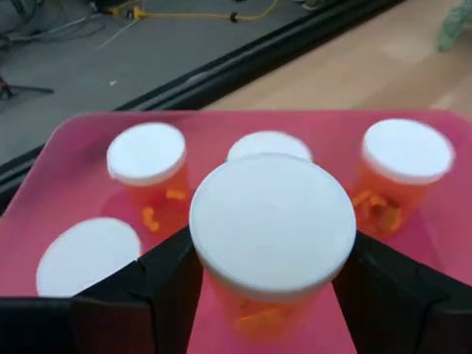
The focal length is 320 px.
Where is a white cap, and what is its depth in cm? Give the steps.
Location: (273, 215)
Edge pixels: (190, 227), (355, 227)
Apparent size = 355 − 190 = 165 px
Real size ≈ 4.3 cm
Distance from the camera = focal length × real size / apparent size = 320 × 4.3 / 165 = 8.3 cm
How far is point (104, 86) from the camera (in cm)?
179.3
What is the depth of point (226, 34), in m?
2.109
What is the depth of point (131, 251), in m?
0.139
